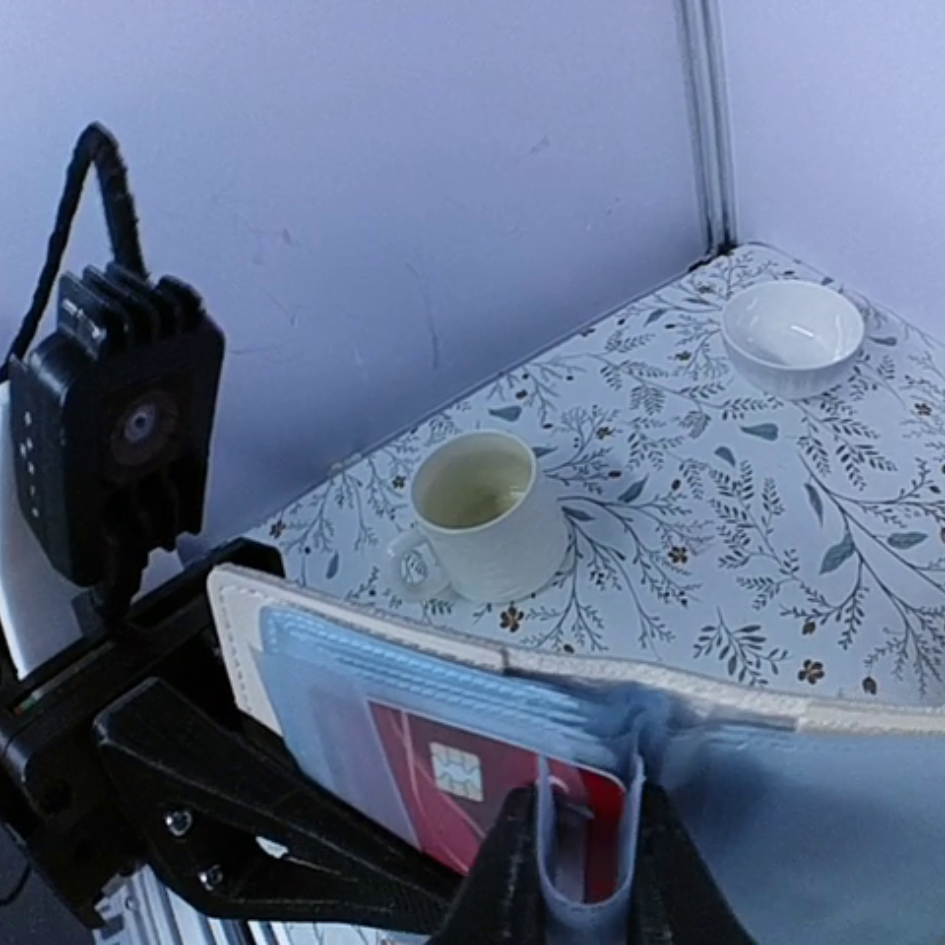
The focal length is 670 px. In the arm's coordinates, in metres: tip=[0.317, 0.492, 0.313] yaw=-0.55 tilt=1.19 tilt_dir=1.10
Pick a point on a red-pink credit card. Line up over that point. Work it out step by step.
Red-pink credit card: pixel (436, 764)
Going straight down, the gripper lands at: (582, 812)
Gap right in the picture ≈ -0.021 m
Gap up in the picture ≈ 0.006 m
Picture right, in the arm's axes = (cos(yaw), sin(yaw)) = (cos(-0.55), sin(-0.55)) = (0.853, -0.523)
Picture up, in the arm's axes = (-sin(yaw), cos(yaw)) = (0.523, 0.853)
Move = gap right × picture right + gap up × picture up = -0.021 × (0.853, -0.523) + 0.006 × (0.523, 0.853) = (-0.015, 0.016) m
Goal = tip + move = (0.317, 0.492) + (-0.015, 0.016) = (0.302, 0.508) m
Length of the move = √((-0.015)² + 0.016²) = 0.022 m
Lined up before moving (within 0.02 m)? 0.022 ≥ 0.02, so no
